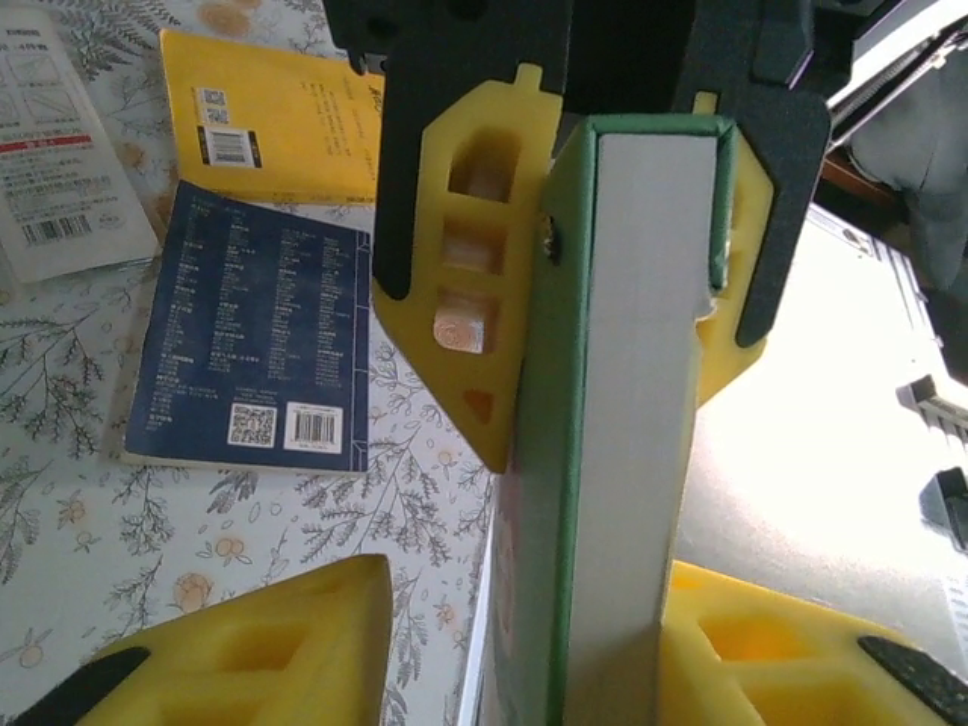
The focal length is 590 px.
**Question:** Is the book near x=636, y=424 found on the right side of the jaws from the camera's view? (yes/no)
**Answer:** yes

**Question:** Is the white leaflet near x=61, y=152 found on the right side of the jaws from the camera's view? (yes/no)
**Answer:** no

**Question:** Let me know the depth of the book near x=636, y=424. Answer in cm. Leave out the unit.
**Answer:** 6.4

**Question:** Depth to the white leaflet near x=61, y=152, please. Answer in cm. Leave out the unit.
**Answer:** 36.6

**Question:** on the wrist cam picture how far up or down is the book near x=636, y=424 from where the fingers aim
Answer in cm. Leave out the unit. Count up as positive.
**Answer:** +3.8

